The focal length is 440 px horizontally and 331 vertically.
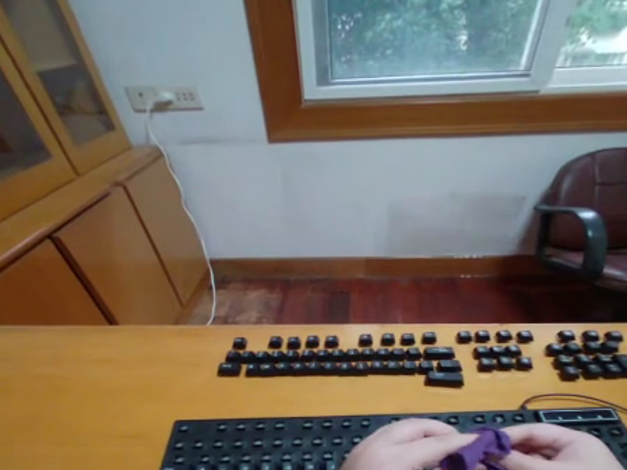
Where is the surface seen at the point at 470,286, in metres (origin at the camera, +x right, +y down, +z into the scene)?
(0.686, 0.299, 1.891)

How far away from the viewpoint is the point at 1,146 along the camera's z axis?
1.81 metres

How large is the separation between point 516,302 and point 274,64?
138.6 cm

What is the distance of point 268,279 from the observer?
6.412ft

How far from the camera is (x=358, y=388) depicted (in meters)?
0.44

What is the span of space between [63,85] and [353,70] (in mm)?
919

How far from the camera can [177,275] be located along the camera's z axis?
1659mm

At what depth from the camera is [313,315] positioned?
1.72m

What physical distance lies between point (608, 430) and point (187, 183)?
1.70 meters

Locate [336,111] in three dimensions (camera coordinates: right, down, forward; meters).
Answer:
(0.076, -0.502, 1.640)

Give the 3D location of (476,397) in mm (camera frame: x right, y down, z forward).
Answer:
(174, 225, 416)

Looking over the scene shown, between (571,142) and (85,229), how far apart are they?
1.59 metres

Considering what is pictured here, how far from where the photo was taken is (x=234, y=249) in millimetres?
1885

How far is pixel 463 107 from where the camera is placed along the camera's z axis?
1.62 metres

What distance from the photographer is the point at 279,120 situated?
1640 mm

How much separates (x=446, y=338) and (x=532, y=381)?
11.9cm

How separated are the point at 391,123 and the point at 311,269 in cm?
79.6

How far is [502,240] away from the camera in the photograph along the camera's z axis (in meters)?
1.79
